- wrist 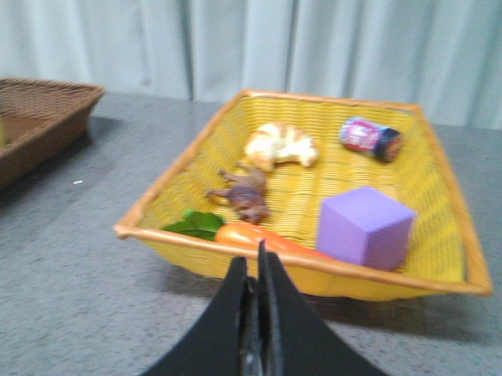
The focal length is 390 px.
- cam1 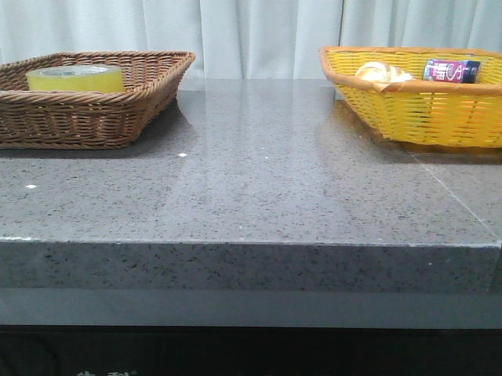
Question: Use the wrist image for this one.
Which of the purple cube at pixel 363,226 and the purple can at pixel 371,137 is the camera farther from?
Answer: purple can

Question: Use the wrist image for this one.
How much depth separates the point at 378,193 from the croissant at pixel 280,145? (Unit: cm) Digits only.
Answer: 15.8

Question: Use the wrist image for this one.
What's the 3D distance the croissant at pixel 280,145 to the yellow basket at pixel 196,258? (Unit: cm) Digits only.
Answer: 25.3

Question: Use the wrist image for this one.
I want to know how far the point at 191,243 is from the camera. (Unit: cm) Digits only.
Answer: 29.7

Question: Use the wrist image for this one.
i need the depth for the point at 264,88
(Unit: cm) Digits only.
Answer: 75.2

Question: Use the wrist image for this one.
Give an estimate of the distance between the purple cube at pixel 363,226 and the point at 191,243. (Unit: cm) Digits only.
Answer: 14.2

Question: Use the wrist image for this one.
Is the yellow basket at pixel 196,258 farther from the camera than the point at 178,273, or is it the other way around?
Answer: point at 178,273

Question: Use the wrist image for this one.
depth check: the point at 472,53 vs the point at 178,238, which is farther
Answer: point at 472,53

